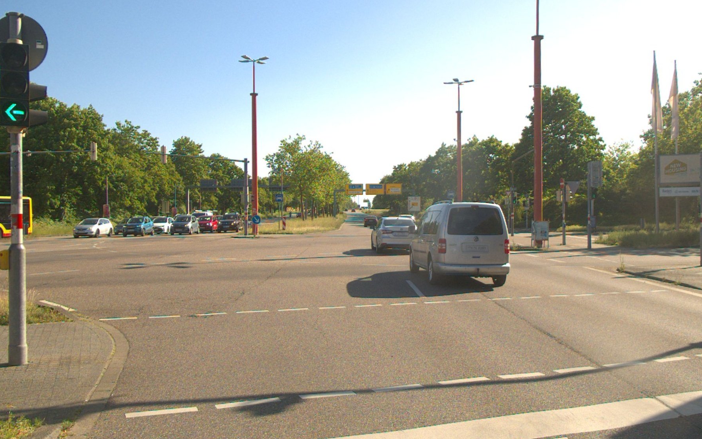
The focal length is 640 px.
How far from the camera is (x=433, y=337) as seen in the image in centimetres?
833

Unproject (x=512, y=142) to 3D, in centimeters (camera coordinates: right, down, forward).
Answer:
(1885, -855, 7423)

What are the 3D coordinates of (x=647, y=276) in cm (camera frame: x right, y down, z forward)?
(783, 143, 1678)

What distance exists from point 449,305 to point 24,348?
6874 millimetres

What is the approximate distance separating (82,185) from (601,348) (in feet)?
259

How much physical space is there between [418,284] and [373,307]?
361 cm

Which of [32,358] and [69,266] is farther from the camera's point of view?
[69,266]

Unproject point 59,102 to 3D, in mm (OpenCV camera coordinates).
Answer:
(-29543, -11340, 64383)

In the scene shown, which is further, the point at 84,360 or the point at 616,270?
the point at 616,270

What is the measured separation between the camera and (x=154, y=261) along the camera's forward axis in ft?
69.0

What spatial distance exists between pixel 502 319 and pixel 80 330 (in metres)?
6.17

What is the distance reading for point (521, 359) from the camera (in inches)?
278

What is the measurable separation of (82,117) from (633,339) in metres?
64.7

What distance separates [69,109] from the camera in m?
63.2

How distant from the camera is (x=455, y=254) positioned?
13523 mm

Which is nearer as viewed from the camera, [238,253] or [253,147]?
[238,253]

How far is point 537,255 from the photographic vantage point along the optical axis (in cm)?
2477

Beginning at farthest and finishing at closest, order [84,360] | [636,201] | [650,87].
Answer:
[636,201], [650,87], [84,360]

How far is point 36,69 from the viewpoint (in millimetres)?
6735

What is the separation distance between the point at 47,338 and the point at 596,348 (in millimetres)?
6906

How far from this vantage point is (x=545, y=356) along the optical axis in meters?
7.19

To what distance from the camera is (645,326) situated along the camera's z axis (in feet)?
30.4

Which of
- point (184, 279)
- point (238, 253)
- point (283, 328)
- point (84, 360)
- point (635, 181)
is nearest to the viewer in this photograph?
point (84, 360)
